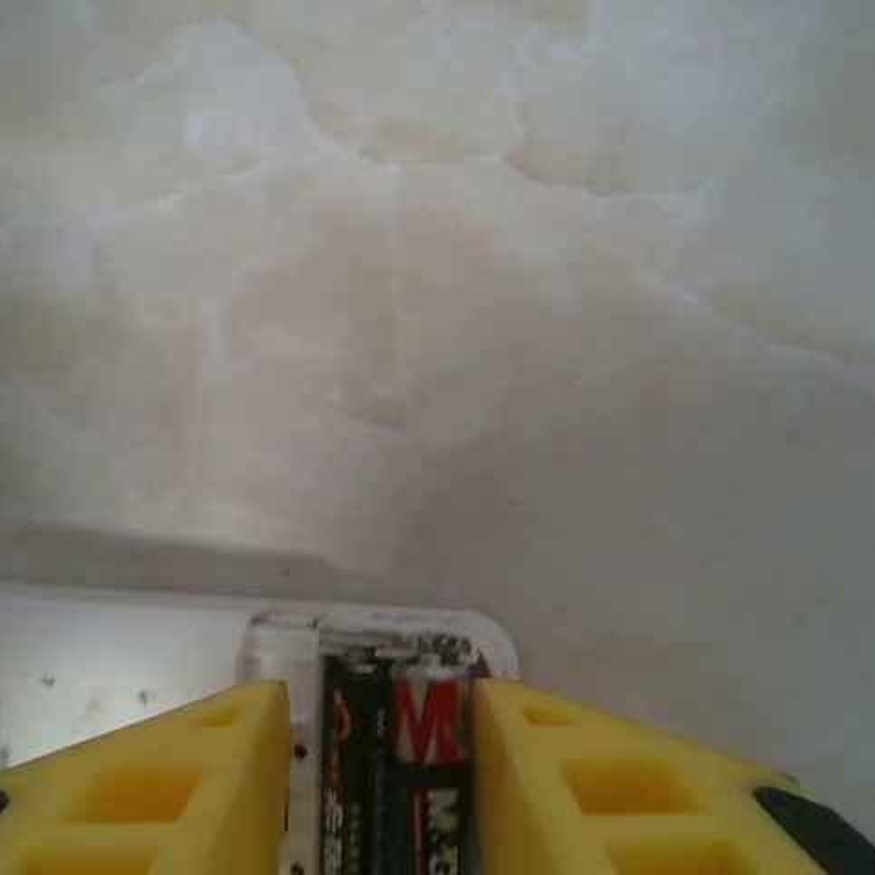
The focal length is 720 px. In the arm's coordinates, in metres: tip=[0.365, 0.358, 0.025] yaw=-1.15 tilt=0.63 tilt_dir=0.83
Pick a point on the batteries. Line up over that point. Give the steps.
Batteries: pixel (429, 730)
Going straight down, the gripper lands at: (382, 716)
Error right in the picture ≈ 0.006 m
Error up in the picture ≈ -0.002 m
Picture right, in the arm's axes = (cos(yaw), sin(yaw)) = (cos(-1.15), sin(-1.15)) = (0.408, -0.913)
Picture up, in the arm's axes = (-sin(yaw), cos(yaw)) = (0.913, 0.408)
Move = error right * picture right + error up * picture up = 0.006 * (0.408, -0.913) + (-0.002) * (0.913, 0.408) = (0.001, -0.006) m
Goal = tip + move = (0.365, 0.358) + (0.001, -0.006) = (0.366, 0.352) m
Distance to move = sqrt(0.001^2 + (-0.006)^2) = 0.006 m
Lined up before the move (within 0.02 m)? 0.006 < 0.02, so yes
